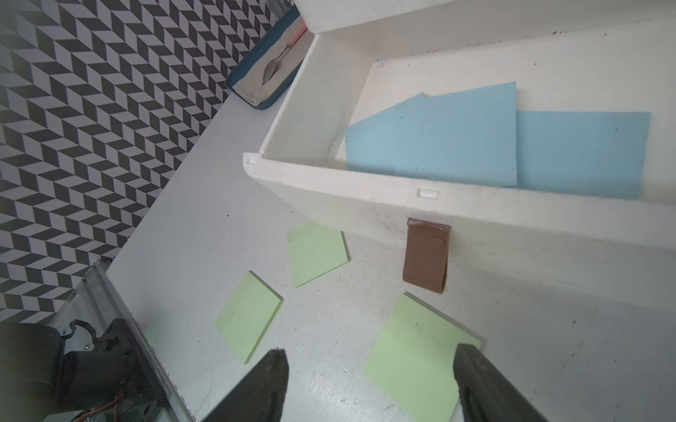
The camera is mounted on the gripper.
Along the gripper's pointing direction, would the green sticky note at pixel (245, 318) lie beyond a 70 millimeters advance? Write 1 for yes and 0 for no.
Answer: 1
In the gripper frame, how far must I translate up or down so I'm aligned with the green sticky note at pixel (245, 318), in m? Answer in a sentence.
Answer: In the gripper's own frame, the vertical correction needed to align with the green sticky note at pixel (245, 318) is 0.145 meters down.
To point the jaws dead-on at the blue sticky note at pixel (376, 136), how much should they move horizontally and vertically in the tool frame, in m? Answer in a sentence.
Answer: The alignment correction needed for the blue sticky note at pixel (376, 136) in the gripper's own frame is 0.015 meters right and 0.057 meters up.
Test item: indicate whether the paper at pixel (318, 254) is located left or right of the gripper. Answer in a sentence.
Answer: Relative to the gripper, the paper at pixel (318, 254) is on the left.
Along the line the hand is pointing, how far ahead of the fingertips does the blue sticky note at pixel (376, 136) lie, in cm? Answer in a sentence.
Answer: The along-axis distance from the fingertips to the blue sticky note at pixel (376, 136) works out to 13.6 centimeters.
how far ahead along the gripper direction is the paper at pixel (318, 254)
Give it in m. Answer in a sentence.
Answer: Along where the gripper points, the separation between its tips and the paper at pixel (318, 254) is 0.173 meters.
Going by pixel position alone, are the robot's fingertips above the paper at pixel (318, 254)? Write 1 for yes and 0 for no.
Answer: 0.
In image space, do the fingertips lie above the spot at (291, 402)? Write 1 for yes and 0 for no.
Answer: 1.
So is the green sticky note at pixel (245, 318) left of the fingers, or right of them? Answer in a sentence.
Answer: The green sticky note at pixel (245, 318) is positioned to the gripper's left.
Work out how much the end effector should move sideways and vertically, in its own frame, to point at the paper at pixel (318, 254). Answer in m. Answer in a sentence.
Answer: To line the gripper up with the paper at pixel (318, 254) in its own frame, it should move 0.045 meters left and 0.075 meters down.
